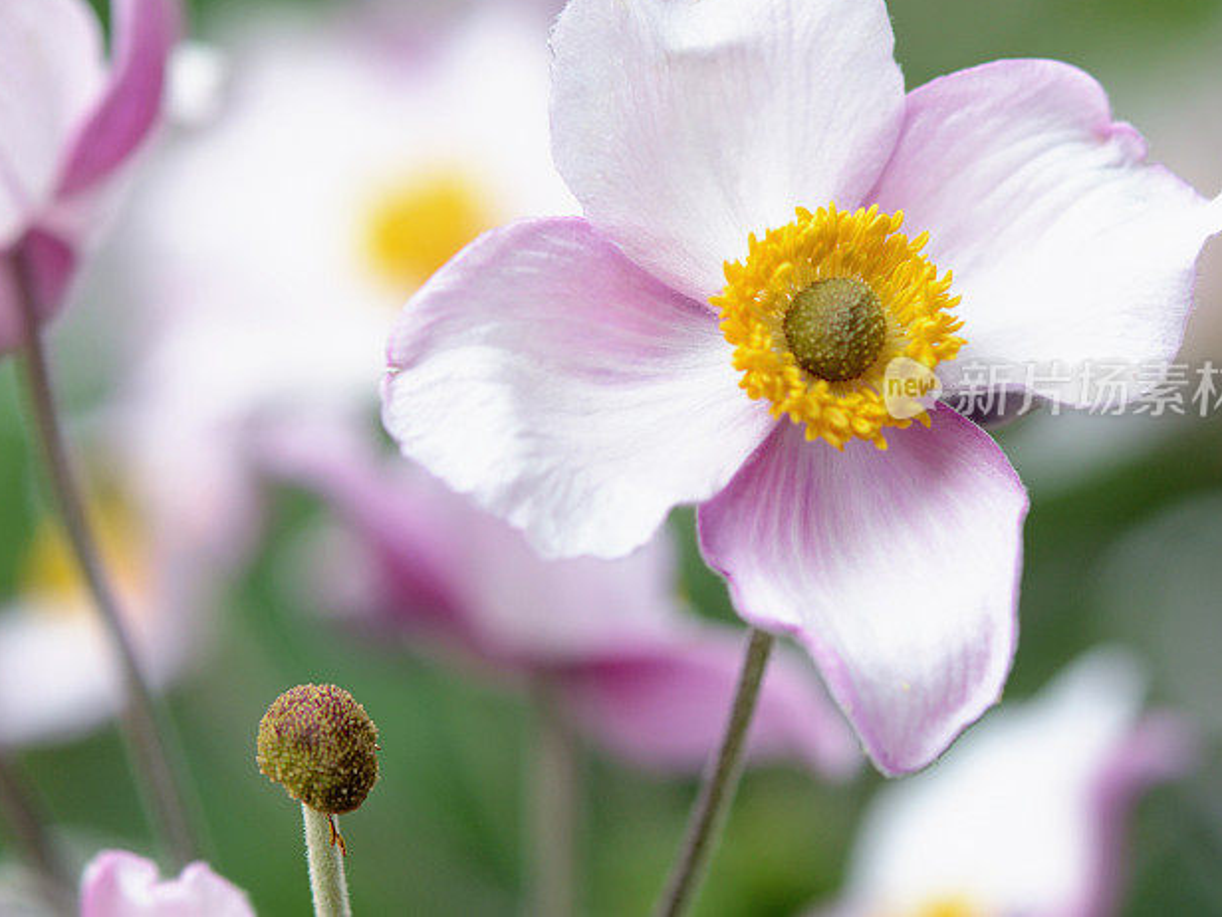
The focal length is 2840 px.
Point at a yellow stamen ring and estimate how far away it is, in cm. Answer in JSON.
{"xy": [836, 318], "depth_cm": 22.1}
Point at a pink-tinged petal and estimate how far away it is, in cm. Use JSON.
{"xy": [723, 90], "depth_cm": 22.0}
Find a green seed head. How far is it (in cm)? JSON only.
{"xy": [320, 747], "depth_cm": 19.3}
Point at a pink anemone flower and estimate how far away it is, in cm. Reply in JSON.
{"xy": [800, 310], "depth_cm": 22.3}
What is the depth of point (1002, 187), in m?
0.219
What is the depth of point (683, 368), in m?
0.224
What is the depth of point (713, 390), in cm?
22.2
